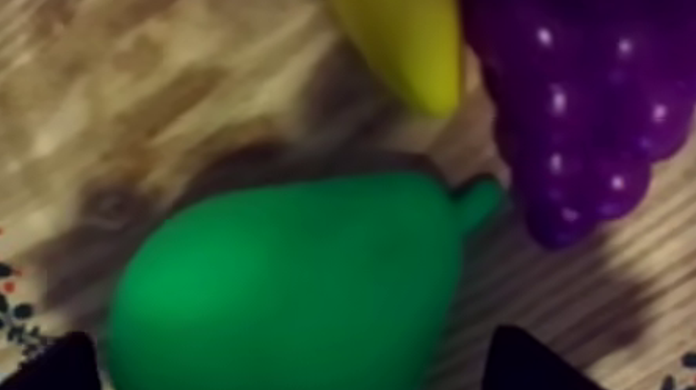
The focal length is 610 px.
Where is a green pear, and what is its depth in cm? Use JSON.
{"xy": [284, 293], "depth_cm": 10.3}
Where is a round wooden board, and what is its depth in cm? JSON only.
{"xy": [97, 54], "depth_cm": 14.4}
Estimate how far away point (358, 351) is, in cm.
10.5
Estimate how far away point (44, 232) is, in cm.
15.4
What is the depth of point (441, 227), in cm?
12.0
